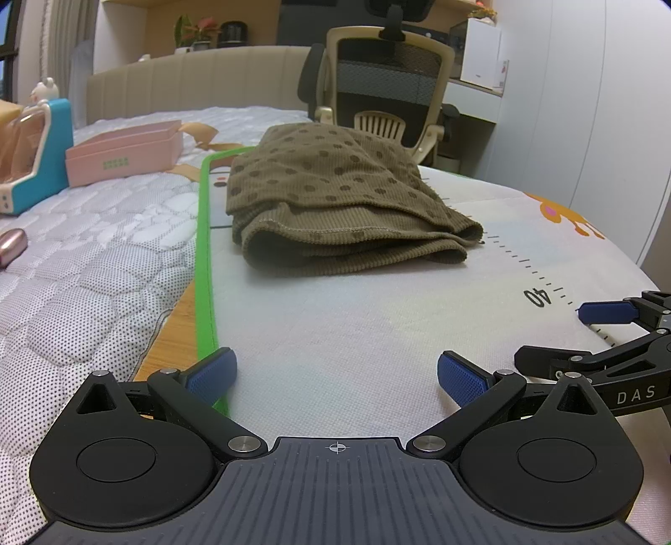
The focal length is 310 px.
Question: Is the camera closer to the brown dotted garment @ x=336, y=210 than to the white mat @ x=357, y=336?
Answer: no

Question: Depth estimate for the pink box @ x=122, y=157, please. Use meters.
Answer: The pink box @ x=122, y=157 sits 0.390 m from the camera.

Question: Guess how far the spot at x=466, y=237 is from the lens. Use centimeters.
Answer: Looking through the camera, the spot at x=466, y=237 is about 29.6 cm away.

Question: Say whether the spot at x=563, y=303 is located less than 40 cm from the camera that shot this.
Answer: yes

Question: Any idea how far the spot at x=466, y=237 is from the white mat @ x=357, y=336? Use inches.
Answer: Straight-line distance, the spot at x=466, y=237 to the white mat @ x=357, y=336: 7.1 in.

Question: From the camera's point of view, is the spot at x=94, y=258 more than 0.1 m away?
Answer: yes

